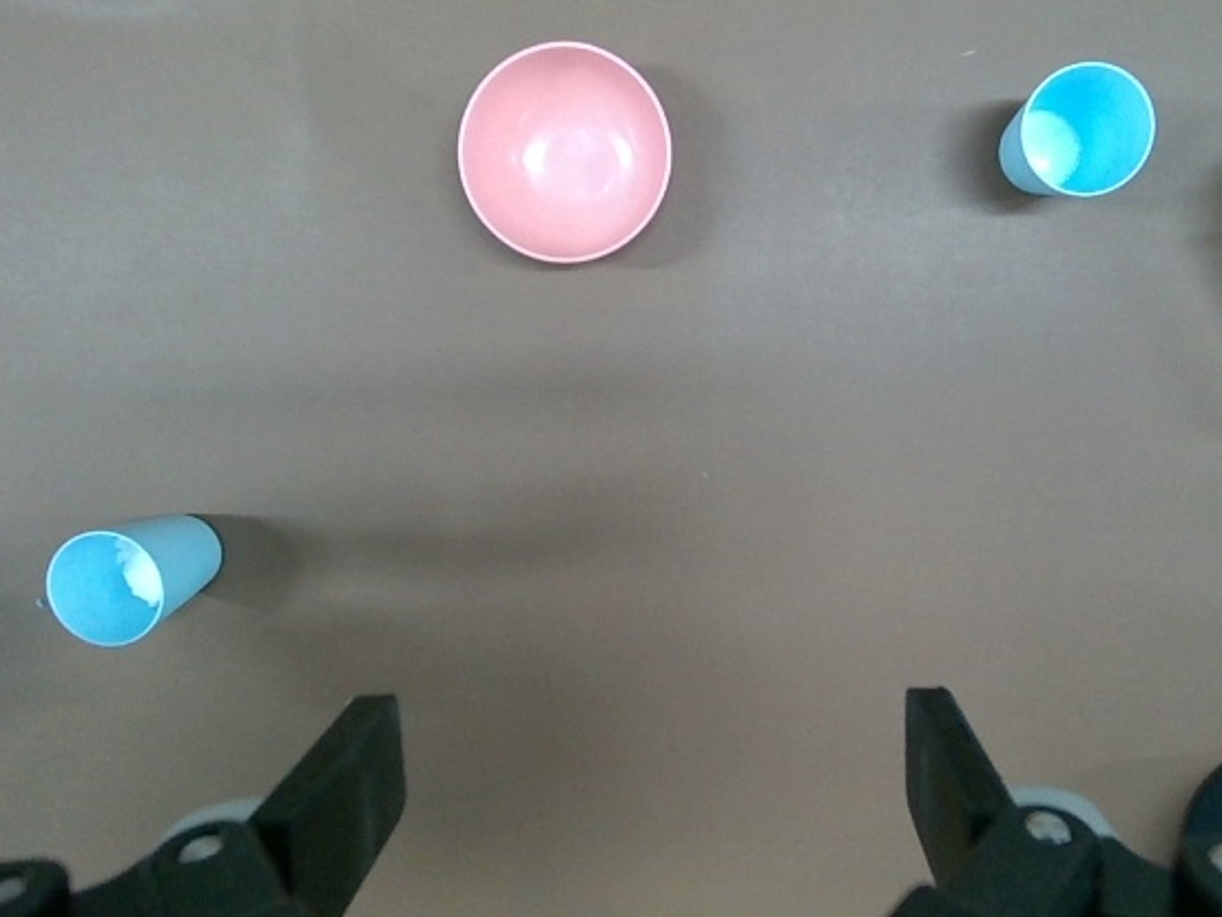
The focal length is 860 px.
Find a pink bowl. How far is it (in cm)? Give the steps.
Position in the image: (563, 140)
Opposite edges: (564, 43), (564, 262)
Size in pixels = 262 - 43 = 219 px
Real size ~ 13.6 cm
Distance from the camera = focal length * real size / size in pixels = 860 * 13.6 / 219 = 53.4 cm
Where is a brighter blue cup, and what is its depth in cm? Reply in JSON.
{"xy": [120, 579], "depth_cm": 59.9}
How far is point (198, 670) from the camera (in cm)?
64.1
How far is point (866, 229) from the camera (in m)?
0.584
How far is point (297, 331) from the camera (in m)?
0.608
